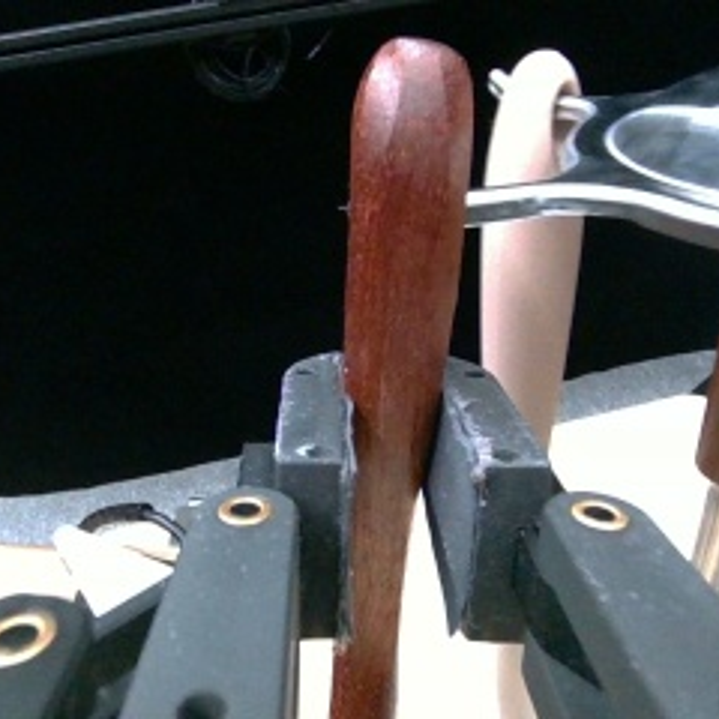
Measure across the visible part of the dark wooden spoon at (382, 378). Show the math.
True span ≈ 1.3 cm
Endpoints: (343, 377), (441, 381)
Apparent span = √((441 − 343)² + (381 − 377)²) = 98 px
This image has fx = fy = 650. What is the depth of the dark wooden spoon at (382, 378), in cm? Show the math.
Depth = focal length × true span / apparent span = 650 × 1.3 / 98 = 8.6 cm
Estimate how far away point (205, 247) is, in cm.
111.5
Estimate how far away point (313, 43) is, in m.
0.951
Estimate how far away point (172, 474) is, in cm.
140.3
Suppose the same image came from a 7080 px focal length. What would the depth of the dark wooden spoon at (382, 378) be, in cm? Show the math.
Depth = focal length × true span / apparent span = 7080 × 1.3 / 98 = 93.9 cm
